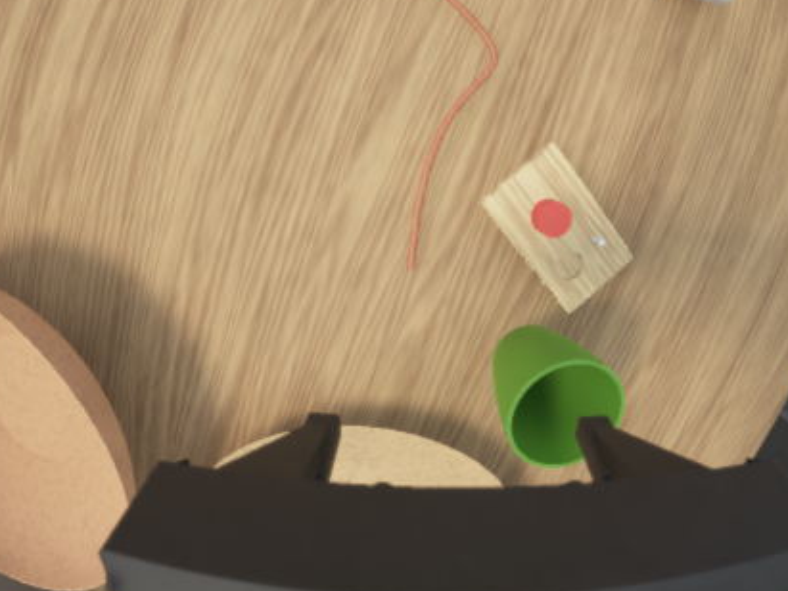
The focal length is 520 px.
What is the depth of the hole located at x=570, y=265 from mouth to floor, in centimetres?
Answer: 0.5
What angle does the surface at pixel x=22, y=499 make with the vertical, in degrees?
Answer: 46
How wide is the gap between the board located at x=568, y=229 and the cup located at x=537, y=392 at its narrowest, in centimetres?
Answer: 1.4
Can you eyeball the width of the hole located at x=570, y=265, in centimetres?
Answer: 1.8
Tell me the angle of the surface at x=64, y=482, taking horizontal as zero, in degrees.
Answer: 36
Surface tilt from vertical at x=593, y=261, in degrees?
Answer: 89
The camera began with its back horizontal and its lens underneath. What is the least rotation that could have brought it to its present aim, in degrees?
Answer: 18
